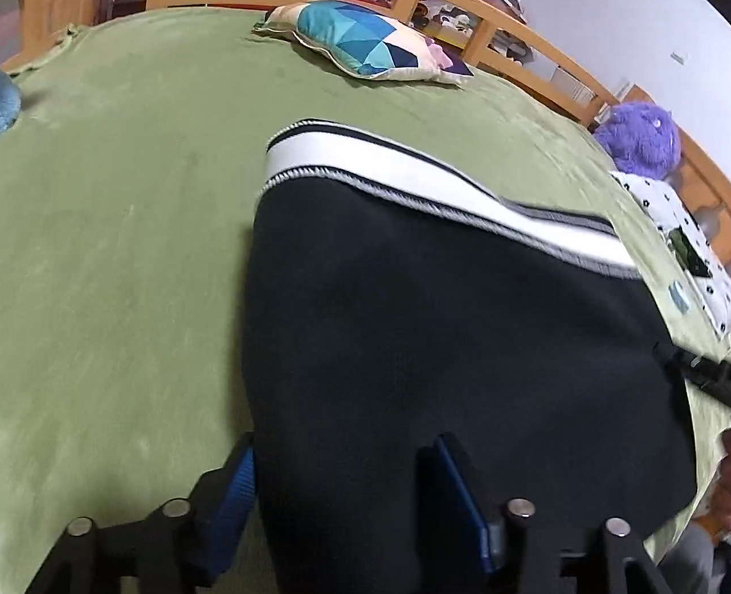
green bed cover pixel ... 69,273
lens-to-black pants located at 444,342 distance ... 16.3 cm
